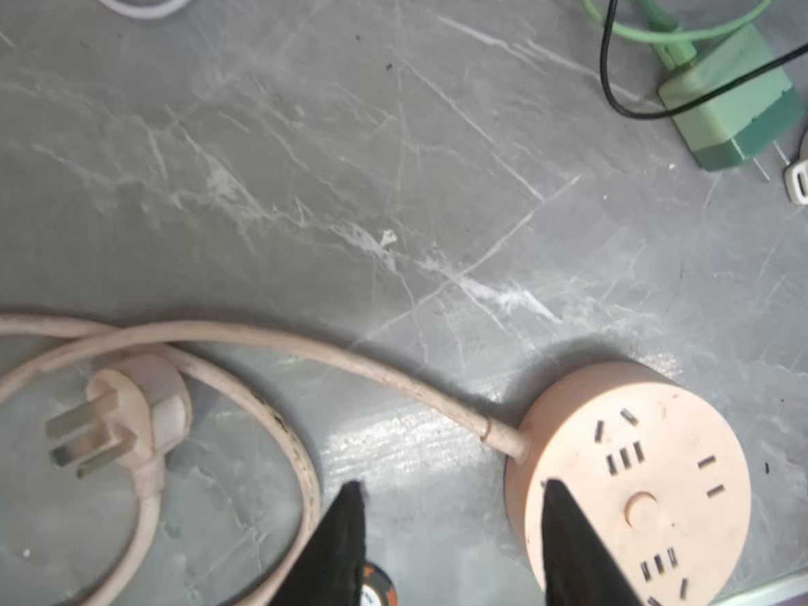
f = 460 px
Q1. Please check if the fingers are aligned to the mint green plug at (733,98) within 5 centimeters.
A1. no

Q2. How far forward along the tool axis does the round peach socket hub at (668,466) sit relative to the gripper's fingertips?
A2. Approximately 6.9 centimeters.

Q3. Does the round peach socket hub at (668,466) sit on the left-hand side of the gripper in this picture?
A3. no

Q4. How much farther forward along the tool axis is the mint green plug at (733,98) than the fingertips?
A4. I'd say 13.6 centimeters.

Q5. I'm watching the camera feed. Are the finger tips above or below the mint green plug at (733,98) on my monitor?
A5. The finger tips appear below the mint green plug at (733,98) in the photo.

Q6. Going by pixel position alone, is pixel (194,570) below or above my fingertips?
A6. Pixel (194,570) appears below the fingertips in the image.

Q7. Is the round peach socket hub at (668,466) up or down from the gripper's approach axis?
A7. Shift down.

